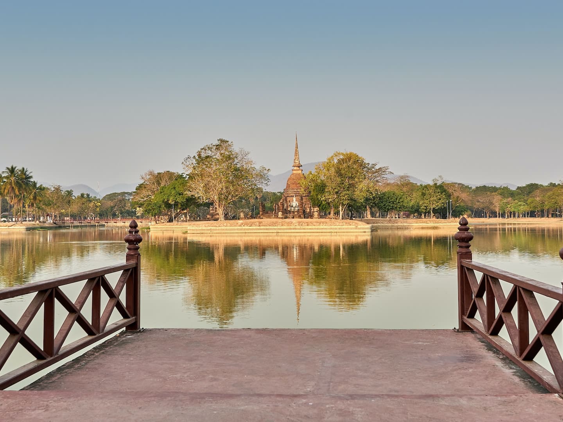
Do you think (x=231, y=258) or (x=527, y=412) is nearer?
(x=527, y=412)

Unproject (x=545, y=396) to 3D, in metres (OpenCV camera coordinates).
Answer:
(1.86, 1.32, 3.78)

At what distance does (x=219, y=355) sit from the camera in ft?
17.2

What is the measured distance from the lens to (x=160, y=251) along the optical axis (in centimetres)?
2754

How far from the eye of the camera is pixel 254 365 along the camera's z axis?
4861 millimetres

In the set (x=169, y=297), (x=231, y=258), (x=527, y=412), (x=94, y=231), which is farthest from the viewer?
(x=94, y=231)

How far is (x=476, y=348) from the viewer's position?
549 centimetres

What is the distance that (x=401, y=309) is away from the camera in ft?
35.0

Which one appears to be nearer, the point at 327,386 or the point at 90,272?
the point at 327,386

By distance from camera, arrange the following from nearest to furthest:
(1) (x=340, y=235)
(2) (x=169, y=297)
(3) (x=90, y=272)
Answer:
(3) (x=90, y=272) → (2) (x=169, y=297) → (1) (x=340, y=235)

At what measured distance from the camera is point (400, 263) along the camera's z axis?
63.8 ft

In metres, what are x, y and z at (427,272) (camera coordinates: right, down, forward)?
(4.61, 1.94, 16.88)

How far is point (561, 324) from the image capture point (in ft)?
33.7

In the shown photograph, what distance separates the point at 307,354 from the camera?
5.22 metres

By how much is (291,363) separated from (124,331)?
256 centimetres

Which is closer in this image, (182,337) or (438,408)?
(438,408)

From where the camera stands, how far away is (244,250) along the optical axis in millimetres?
27838

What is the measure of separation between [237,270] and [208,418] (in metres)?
14.6

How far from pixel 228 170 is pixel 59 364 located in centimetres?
4995

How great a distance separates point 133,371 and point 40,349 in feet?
2.64

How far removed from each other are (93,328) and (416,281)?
1077cm

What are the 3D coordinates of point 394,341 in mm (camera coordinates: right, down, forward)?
(1222, 1414, 5773)

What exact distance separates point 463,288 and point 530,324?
9.70ft
